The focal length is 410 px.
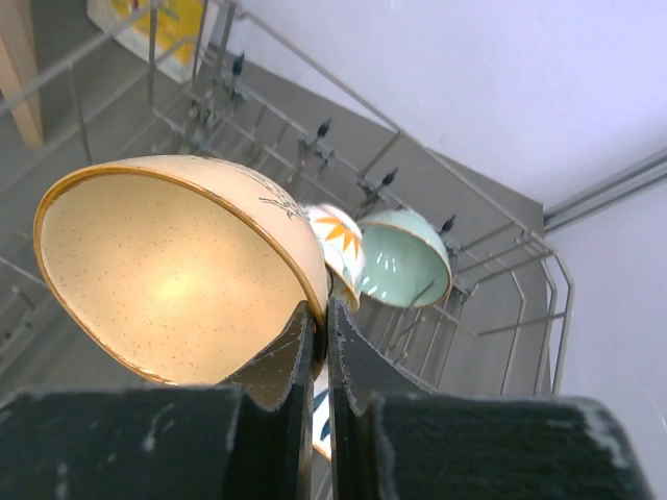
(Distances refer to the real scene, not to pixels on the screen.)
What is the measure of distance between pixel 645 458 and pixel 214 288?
20.79 inches

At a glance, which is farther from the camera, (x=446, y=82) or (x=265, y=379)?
(x=446, y=82)

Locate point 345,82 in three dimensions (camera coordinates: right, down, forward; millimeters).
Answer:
(17, -234, 558)

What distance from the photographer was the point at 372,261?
1.445 ft

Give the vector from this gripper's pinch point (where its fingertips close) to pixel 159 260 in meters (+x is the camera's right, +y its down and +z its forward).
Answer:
(-0.073, -0.017, 0.032)

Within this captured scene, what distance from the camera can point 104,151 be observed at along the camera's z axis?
42.5 centimetres

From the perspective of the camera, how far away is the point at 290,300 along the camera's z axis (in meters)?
0.174

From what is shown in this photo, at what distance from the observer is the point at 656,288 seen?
510mm

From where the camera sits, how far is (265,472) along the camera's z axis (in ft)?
0.133

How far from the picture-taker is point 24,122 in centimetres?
37.0

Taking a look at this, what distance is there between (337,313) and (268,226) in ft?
0.111

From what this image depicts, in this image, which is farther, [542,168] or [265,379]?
[542,168]

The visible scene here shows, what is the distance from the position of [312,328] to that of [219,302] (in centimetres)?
8.8

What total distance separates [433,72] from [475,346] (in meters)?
0.356

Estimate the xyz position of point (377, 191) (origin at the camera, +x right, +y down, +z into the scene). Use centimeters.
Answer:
(4.8, -6.8, 44.4)

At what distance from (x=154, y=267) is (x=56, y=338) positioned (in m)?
0.243

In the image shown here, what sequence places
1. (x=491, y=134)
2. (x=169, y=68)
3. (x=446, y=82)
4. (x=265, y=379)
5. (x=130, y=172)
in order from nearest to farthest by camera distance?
(x=265, y=379), (x=130, y=172), (x=169, y=68), (x=446, y=82), (x=491, y=134)

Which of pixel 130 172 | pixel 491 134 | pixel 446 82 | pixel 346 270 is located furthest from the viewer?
pixel 491 134

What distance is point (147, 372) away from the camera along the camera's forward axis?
17.5 centimetres

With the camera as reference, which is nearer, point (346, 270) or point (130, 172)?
point (130, 172)

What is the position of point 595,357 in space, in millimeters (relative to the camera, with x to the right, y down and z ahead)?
(356, 142, 548)

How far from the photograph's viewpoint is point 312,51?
52.7 centimetres

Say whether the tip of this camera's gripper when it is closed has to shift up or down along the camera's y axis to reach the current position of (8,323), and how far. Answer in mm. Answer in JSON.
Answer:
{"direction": "down", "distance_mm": 39}

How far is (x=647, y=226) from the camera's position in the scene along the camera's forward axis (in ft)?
1.803

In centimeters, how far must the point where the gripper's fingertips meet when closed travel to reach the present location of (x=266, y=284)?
4.2

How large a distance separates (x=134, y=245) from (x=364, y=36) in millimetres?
433

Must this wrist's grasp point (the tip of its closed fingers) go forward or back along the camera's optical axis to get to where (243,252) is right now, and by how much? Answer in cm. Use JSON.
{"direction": "forward", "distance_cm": 3.3}
